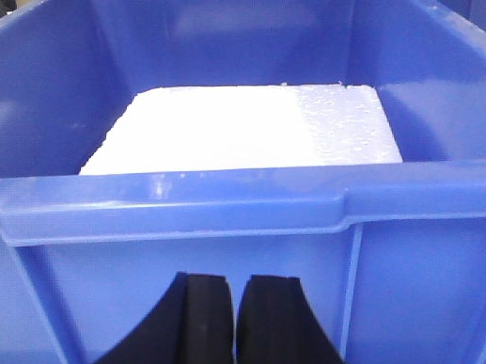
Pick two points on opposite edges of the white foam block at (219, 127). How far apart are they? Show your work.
True size ≈ 26.6 cm
Edge pixels: (109, 132), (386, 121)
Size in pixels = √((386 - 109)² + (132 - 121)²) = 277 px
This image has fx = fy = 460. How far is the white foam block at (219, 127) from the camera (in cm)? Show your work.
Distance = focal length × true size / size in pixels = 460 × 26.6 / 277 = 44.2 cm
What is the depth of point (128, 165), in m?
0.40
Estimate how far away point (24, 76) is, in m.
0.38
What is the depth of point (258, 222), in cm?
16.3
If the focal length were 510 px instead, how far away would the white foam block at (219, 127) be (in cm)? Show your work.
Distance = focal length × true size / size in pixels = 510 × 26.6 / 277 = 49.0 cm
